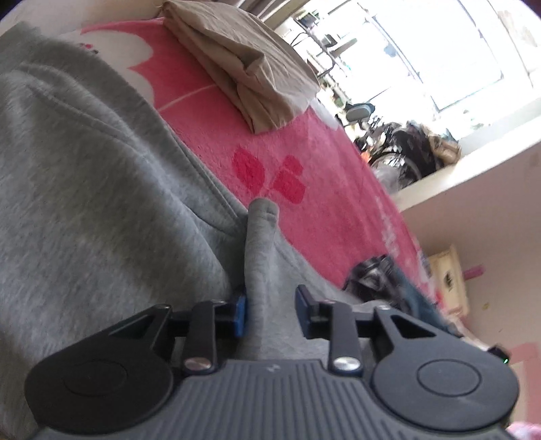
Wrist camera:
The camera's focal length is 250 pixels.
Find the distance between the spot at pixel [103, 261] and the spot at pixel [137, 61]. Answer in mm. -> Approx. 215mm.
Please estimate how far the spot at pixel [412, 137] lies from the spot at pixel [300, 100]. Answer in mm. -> Approx. 1777mm.
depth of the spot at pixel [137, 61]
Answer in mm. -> Approx. 189mm.
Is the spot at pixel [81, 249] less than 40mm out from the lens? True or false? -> False.
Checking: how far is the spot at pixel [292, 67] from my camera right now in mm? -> Approx. 364mm.
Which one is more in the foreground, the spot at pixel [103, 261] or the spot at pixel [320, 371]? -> The spot at pixel [320, 371].
